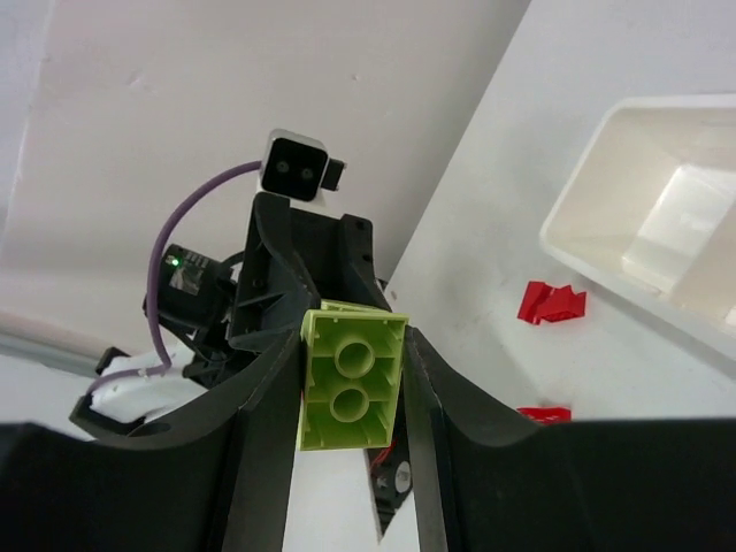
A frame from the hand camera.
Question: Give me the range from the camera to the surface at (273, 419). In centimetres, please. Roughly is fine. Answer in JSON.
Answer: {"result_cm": 10}

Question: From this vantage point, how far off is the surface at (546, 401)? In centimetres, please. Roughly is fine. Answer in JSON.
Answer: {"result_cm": 32}

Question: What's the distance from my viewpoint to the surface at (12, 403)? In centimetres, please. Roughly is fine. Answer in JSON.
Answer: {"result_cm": 77}

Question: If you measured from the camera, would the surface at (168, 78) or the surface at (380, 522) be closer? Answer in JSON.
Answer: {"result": "surface at (380, 522)"}

